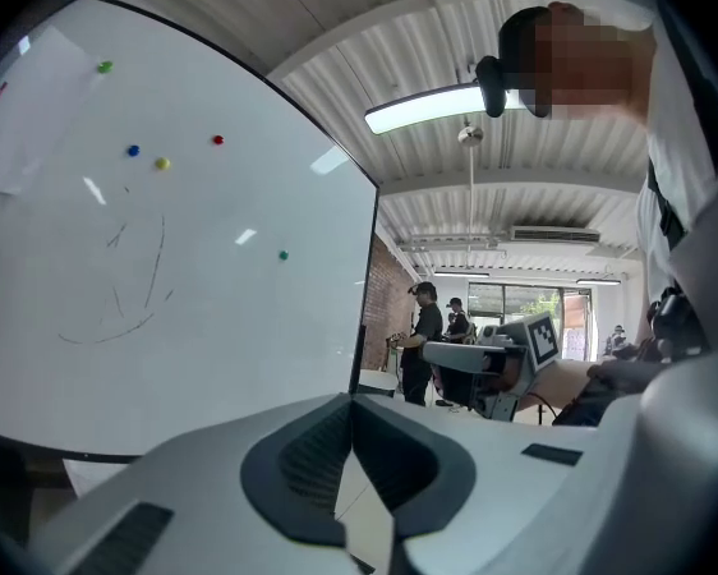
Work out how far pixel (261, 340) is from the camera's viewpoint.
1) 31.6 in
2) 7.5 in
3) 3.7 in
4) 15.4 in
4
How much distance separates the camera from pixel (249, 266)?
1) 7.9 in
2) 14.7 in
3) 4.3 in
2
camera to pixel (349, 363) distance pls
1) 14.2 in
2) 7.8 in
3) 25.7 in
3
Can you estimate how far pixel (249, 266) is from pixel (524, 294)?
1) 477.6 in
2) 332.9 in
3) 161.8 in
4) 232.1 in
4
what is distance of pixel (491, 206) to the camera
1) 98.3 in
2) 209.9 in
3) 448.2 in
1
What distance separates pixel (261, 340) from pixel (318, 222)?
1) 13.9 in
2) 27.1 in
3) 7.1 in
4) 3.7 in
1
